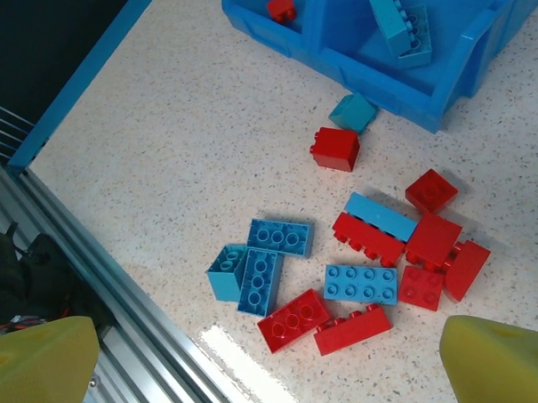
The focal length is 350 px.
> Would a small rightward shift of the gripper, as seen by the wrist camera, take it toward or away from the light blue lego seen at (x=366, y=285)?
toward
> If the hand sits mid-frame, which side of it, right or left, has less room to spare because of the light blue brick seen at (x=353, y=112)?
right
